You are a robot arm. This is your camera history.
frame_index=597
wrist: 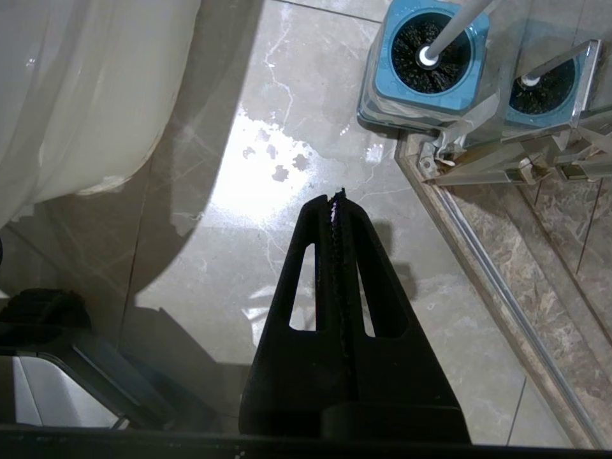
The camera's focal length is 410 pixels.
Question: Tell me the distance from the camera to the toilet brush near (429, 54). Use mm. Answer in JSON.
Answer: {"estimate_mm": 425}

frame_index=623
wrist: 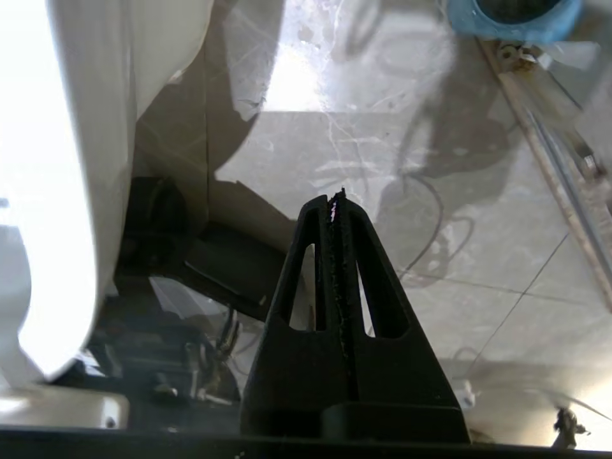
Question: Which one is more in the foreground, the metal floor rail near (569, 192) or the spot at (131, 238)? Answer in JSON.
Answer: {"estimate": "spot at (131, 238)"}

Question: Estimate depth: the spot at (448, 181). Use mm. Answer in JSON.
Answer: {"estimate_mm": 649}

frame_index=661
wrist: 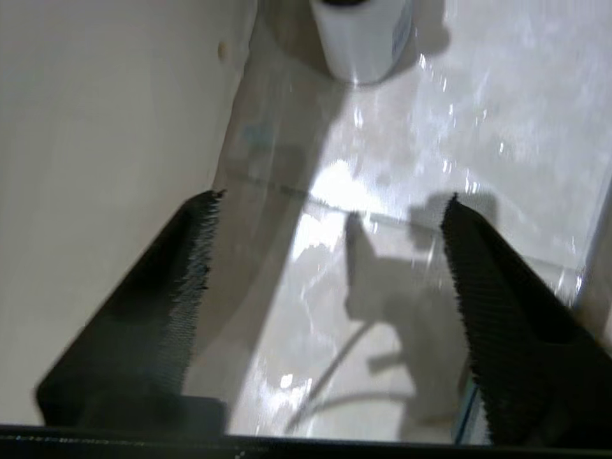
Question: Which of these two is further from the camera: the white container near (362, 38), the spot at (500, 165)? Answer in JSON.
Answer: {"estimate": "spot at (500, 165)"}

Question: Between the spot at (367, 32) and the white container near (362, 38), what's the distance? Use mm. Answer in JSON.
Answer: {"estimate_mm": 8}

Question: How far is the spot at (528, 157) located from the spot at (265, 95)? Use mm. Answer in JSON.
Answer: {"estimate_mm": 225}

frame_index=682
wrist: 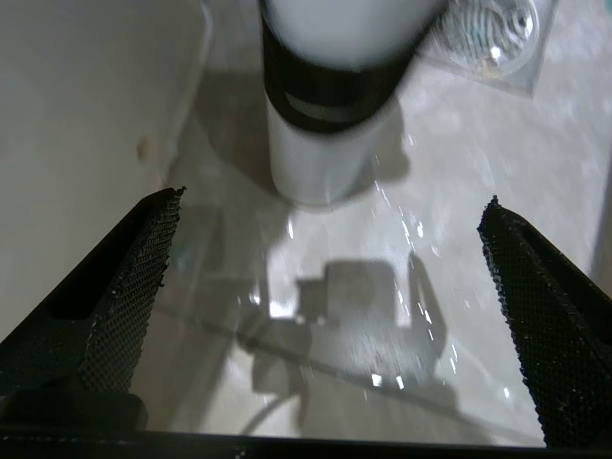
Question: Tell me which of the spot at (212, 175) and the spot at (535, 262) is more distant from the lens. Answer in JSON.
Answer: {"estimate": "spot at (212, 175)"}

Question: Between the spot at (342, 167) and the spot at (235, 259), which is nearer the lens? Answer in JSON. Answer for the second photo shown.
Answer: {"estimate": "spot at (235, 259)"}

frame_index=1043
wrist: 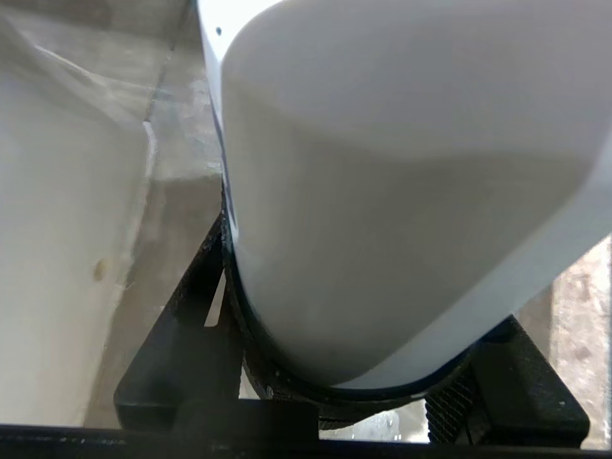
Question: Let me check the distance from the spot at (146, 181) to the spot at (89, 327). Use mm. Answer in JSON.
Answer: {"estimate_mm": 127}

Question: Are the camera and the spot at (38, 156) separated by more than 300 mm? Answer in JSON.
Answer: {"estimate": false}

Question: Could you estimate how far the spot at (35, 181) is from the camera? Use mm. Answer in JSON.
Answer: {"estimate_mm": 217}

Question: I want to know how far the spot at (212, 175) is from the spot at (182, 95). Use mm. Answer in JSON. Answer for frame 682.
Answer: {"estimate_mm": 64}

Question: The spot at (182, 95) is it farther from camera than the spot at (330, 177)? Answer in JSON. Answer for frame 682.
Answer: {"estimate": true}

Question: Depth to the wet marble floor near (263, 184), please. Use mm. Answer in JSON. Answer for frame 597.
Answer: {"estimate_mm": 579}

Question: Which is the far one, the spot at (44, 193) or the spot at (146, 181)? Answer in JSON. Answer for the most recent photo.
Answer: {"estimate": "spot at (146, 181)"}

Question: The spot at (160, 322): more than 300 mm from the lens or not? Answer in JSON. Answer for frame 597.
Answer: {"estimate": true}

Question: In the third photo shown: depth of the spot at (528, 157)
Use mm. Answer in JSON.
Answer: {"estimate_mm": 327}

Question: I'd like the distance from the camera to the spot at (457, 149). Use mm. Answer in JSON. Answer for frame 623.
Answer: {"estimate_mm": 615}

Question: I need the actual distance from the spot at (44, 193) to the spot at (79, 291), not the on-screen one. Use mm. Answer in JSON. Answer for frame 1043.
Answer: {"estimate_mm": 74}

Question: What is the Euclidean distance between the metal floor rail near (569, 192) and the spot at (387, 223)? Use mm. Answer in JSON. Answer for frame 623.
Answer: {"estimate_mm": 275}

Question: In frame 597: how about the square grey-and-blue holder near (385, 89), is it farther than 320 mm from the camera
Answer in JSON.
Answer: {"estimate": true}

